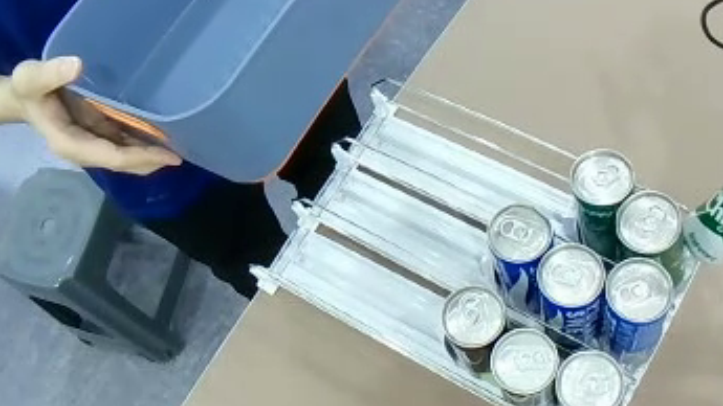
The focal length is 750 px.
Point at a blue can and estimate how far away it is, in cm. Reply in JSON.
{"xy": [571, 275], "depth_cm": 56.3}
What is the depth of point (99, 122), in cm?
52.1
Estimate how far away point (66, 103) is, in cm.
50.7
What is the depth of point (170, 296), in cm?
175.0
